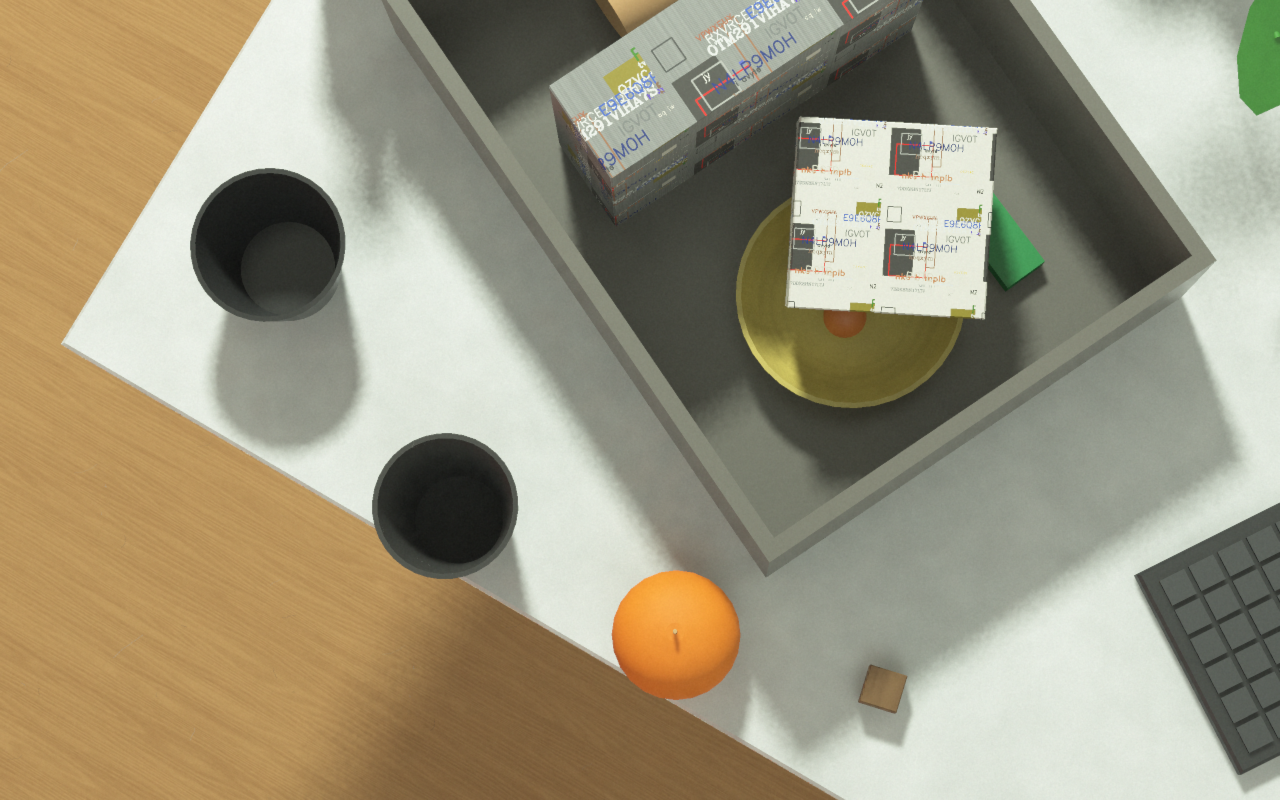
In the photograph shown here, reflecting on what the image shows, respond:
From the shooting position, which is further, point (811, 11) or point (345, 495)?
point (345, 495)

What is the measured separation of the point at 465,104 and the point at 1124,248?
1.334 ft

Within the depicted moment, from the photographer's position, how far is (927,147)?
1588mm

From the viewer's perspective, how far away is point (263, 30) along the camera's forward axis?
1.739m

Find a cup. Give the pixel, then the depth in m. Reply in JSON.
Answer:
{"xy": [268, 246], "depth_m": 1.717}

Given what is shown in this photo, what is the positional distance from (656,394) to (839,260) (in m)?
0.127

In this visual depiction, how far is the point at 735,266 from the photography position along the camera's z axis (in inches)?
67.26

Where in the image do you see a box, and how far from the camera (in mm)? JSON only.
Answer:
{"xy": [891, 217], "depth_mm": 1591}

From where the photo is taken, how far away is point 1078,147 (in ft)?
5.468

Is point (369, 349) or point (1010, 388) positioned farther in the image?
point (369, 349)

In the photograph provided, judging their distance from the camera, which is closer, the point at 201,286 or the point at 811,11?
the point at 811,11

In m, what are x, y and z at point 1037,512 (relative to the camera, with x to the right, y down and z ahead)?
(0.235, 0.067, 1.687)

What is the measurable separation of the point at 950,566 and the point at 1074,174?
0.247m

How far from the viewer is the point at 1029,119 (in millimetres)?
1715

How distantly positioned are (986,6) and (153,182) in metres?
0.945

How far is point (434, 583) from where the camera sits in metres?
2.332

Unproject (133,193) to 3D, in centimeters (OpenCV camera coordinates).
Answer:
(-42.3, -17.2, 238.2)

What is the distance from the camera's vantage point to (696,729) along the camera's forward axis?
90.97 inches

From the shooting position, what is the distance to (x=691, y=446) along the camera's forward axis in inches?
62.09
